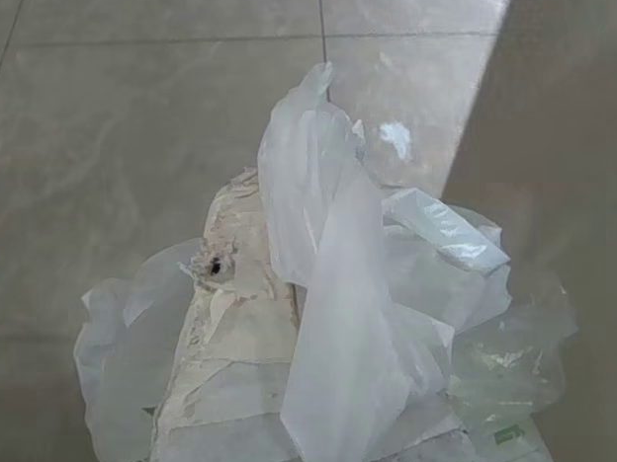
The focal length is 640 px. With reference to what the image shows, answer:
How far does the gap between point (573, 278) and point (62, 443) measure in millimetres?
655

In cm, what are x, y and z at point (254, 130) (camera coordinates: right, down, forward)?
(-9.4, -16.9, 106.7)

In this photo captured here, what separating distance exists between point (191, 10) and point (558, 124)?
1.020 meters

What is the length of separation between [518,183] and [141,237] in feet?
2.107

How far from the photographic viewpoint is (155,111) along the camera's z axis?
108.3 centimetres

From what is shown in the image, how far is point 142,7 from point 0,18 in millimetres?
290

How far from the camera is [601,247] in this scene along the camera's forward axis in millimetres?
322

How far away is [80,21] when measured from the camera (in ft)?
3.961

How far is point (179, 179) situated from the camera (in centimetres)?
100.3

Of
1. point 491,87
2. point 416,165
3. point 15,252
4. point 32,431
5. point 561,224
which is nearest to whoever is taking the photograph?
point 561,224

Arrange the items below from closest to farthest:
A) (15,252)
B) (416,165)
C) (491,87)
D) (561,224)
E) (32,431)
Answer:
(561,224), (491,87), (32,431), (15,252), (416,165)

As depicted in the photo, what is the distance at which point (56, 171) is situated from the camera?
998 millimetres

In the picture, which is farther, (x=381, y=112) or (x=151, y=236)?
(x=381, y=112)

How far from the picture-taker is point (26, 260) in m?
0.903

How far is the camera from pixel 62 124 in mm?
1056

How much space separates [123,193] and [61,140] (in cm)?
16.7

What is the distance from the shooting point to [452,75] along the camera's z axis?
1.157 metres

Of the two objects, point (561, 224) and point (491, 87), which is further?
point (491, 87)

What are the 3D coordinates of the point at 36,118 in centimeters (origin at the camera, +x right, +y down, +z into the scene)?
(-47.8, -19.7, 105.9)

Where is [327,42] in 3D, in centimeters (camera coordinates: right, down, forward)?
(3.2, -35.2, 119.7)

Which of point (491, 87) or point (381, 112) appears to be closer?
point (491, 87)

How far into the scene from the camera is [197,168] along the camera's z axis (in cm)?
101.8

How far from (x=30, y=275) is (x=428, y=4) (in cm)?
89.9
